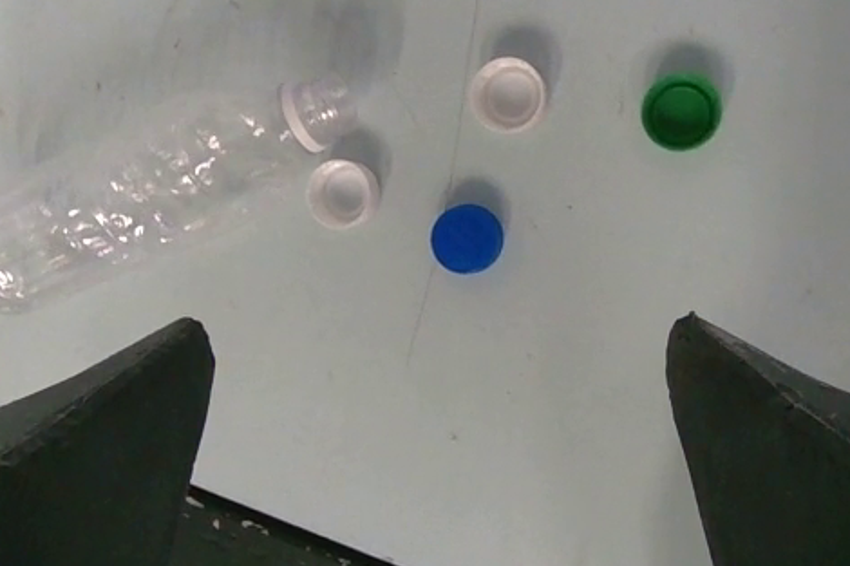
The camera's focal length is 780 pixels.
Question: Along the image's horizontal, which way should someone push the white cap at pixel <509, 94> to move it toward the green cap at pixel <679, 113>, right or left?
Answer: right

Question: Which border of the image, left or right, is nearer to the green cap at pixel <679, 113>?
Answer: right

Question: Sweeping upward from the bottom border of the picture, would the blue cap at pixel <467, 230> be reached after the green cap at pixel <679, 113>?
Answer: no

